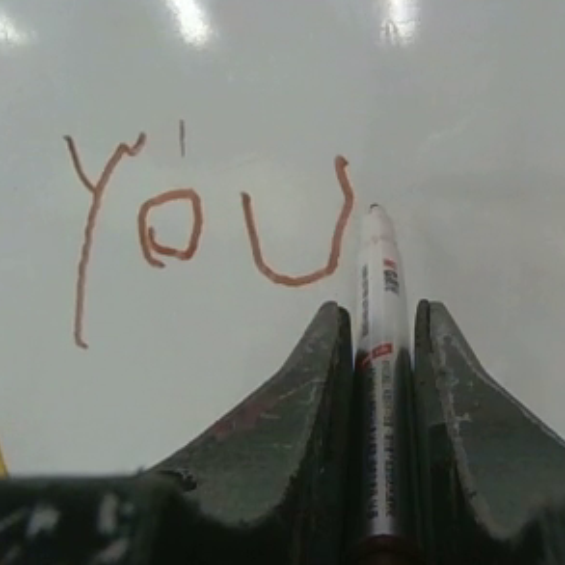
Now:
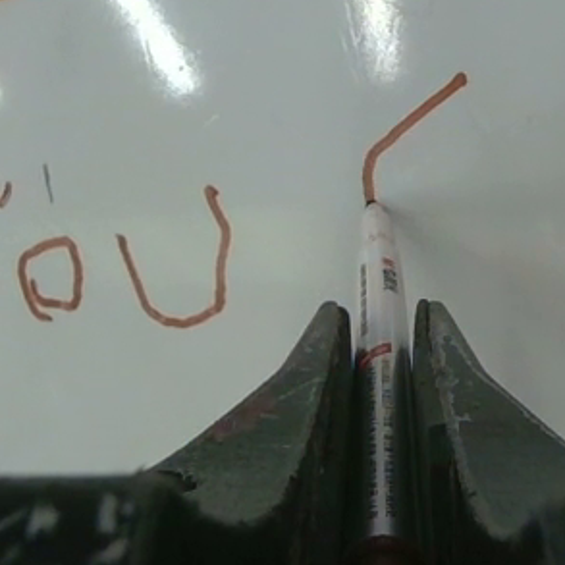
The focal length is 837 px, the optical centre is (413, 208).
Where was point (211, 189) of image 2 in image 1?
[341, 160]
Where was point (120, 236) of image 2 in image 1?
[245, 194]
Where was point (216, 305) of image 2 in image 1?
[328, 268]
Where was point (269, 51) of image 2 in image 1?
[409, 27]
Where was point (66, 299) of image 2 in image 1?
[181, 249]
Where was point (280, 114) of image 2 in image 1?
[412, 86]
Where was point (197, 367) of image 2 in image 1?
[299, 317]
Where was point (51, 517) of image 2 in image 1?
on the gripper
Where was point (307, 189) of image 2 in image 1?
[428, 156]
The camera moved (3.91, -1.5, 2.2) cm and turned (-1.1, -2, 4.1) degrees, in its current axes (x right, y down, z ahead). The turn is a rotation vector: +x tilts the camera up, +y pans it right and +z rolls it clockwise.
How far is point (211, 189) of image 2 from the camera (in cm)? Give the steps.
Same point in image 1: (341, 160)
Lens distortion: small
With the camera's turn undone = (341, 160) rotated by (1.1, 2, -4.1) degrees = (366, 148)
Disparity in x = 366 − 211 = 155 px
Pixels from centre = 366 − 413 = -47 px
Depth = (focal length × move right − pixels from centre × move ahead) ÷ disparity = (837 × 3.91 − (-47) × 2.2) ÷ 155 = (3272.67 − (-103.4)) ÷ 155 = 3376.07 ÷ 155 = 21.8 cm
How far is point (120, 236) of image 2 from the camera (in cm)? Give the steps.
Same point in image 1: (245, 194)
Lens distortion: small
With the camera's turn undone = (245, 194) rotated by (1.1, 2, -4.1) degrees = (274, 189)
Disparity in x = 274 − 120 = 154 px
Pixels from centre = 274 − 413 = -139 px
Depth = (focal length × move right − pixels from centre × move ahead) ÷ disparity = (837 × 3.91 − (-139) × 2.2) ÷ 154 = (3272.67 − (-305.8)) ÷ 154 = 3578.47 ÷ 154 = 23.2 cm
